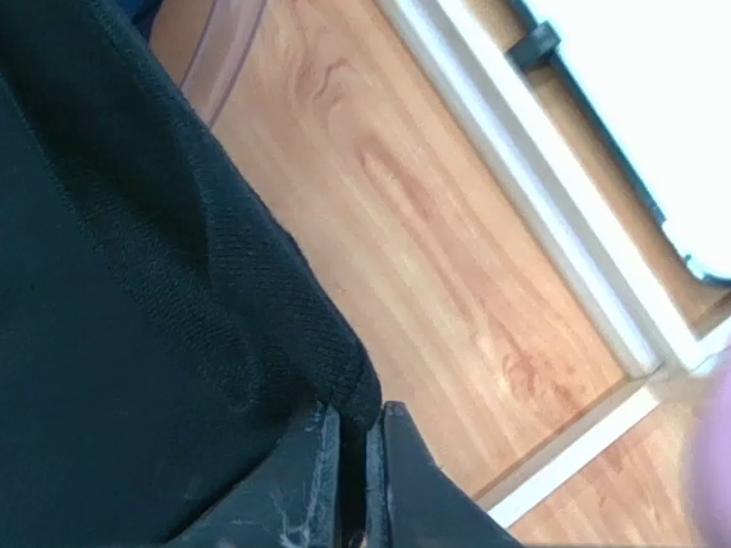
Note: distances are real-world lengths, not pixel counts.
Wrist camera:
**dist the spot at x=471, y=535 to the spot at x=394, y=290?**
Just about 32.0 cm.

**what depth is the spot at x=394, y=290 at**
Depth: 40.3 cm.

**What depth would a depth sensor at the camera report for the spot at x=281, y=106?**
40.9 cm or so.

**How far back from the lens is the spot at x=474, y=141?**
About 42.2 cm.

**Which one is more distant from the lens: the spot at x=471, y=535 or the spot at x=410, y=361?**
The spot at x=410, y=361 is more distant.

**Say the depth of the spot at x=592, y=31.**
Roughly 41.2 cm from the viewpoint.

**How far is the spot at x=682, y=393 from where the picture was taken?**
Somewhere near 37.8 cm.

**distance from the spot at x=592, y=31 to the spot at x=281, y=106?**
I'd say 15.7 cm.

